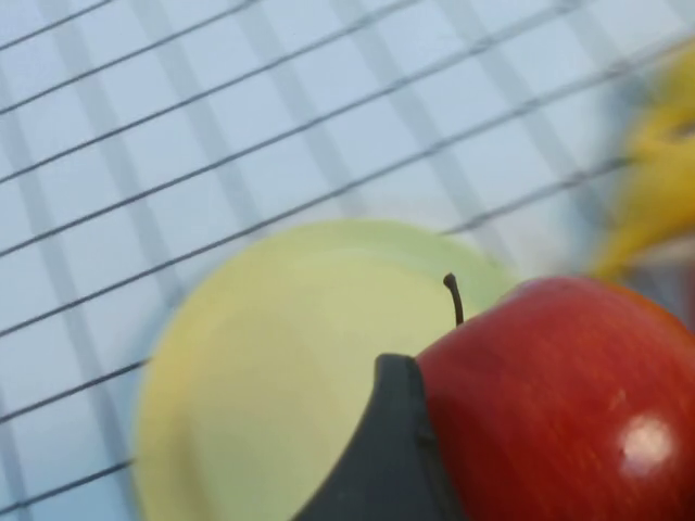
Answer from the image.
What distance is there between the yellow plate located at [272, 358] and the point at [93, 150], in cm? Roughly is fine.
15 cm.
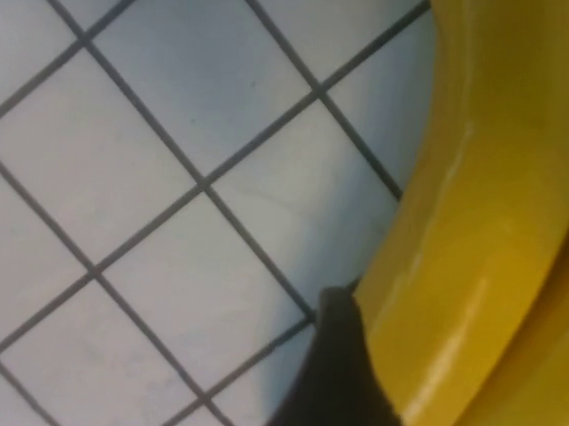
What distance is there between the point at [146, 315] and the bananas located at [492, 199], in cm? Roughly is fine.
11 cm.
